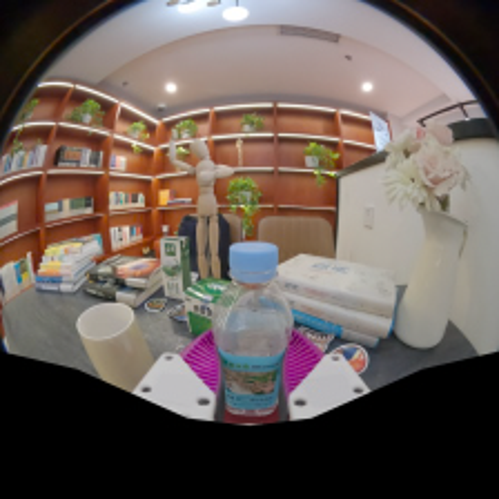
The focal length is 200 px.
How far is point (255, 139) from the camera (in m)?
2.135
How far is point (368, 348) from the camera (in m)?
0.229
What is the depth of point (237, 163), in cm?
225.8
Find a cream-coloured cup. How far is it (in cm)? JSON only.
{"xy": [112, 344], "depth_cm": 13.3}
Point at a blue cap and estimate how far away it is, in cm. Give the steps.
Pixel: (255, 263)
Endpoints: (230, 261), (277, 261)
Size in pixels = 277 - 230 = 47 px
Real size: about 2.7 cm
Depth = focal length * real size / size in pixels = 200 * 2.7 / 47 = 11.5 cm
